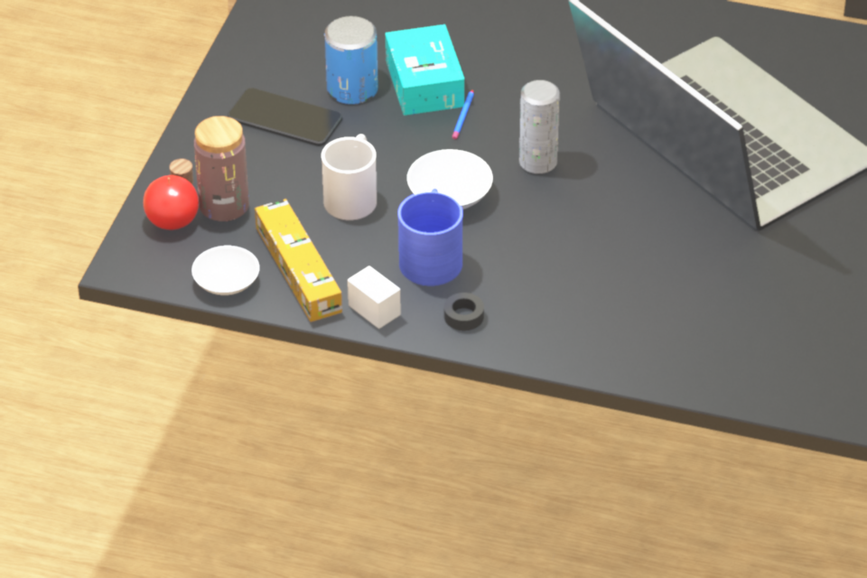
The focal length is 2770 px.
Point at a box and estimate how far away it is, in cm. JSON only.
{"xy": [298, 260], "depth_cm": 371.4}
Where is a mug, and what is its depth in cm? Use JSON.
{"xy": [349, 178], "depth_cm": 377.6}
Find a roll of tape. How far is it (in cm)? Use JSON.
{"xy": [463, 303], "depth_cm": 369.6}
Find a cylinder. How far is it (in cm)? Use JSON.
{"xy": [181, 170], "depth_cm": 386.2}
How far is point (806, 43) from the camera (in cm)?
410.5
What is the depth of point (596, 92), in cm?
397.1
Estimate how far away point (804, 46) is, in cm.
410.0
